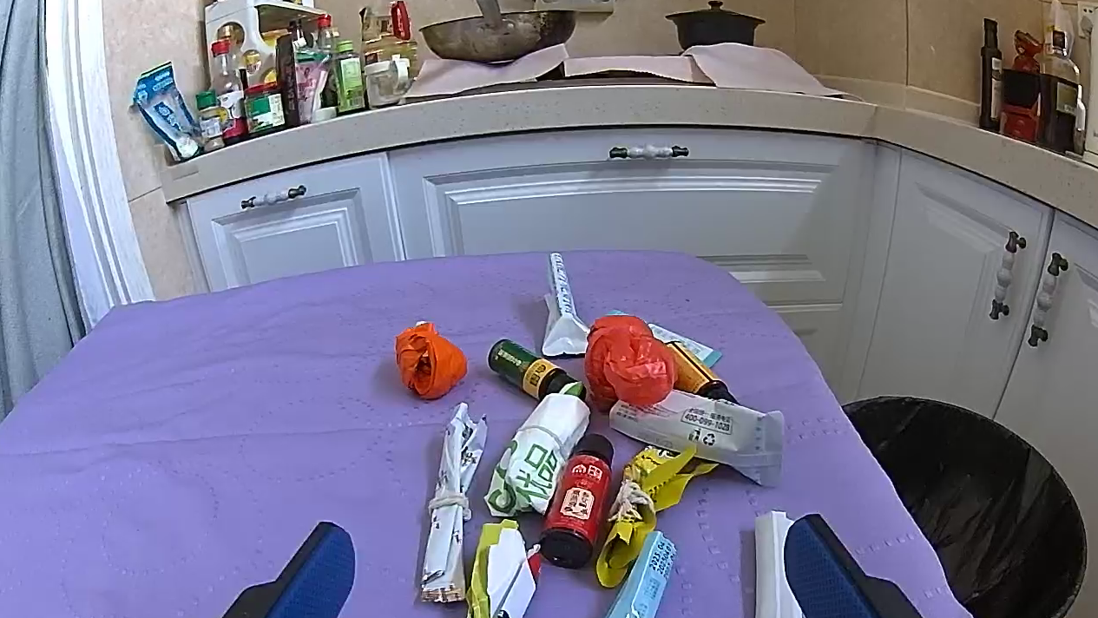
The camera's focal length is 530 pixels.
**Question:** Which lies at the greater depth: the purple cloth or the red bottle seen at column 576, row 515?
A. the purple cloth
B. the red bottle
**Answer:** A

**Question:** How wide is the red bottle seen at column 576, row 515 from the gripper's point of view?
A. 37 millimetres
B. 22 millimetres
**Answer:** B

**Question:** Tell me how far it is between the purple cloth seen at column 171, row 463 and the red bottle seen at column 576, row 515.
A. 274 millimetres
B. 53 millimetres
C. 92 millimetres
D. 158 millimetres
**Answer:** A

